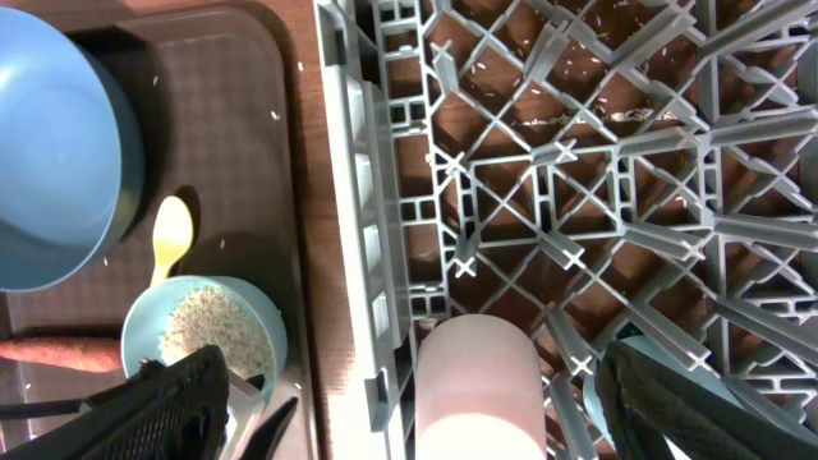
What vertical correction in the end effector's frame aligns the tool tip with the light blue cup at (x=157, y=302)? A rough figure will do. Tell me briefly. Move the gripper 103 mm down.
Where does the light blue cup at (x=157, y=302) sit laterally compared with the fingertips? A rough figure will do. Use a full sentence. The left/right displacement of the light blue cup at (x=157, y=302) relative to the tool tip is 182 mm to the left.
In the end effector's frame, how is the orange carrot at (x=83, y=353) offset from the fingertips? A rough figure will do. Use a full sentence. Shift 259 mm to the left, 157 mm down and 184 mm forward.
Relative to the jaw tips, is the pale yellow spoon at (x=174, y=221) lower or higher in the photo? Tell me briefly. In the photo, the pale yellow spoon at (x=174, y=221) appears higher than the jaw tips.
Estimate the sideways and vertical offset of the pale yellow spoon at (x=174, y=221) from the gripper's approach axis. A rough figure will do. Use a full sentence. It's 179 mm to the left and 56 mm down in the gripper's frame.
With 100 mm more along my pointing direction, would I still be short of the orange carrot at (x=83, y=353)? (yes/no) yes
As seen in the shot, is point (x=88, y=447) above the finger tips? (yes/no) No.
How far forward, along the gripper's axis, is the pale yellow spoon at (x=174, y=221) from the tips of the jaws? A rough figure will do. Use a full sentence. The fingertips would draw even with the pale yellow spoon at (x=174, y=221) after a forward move of 217 mm.
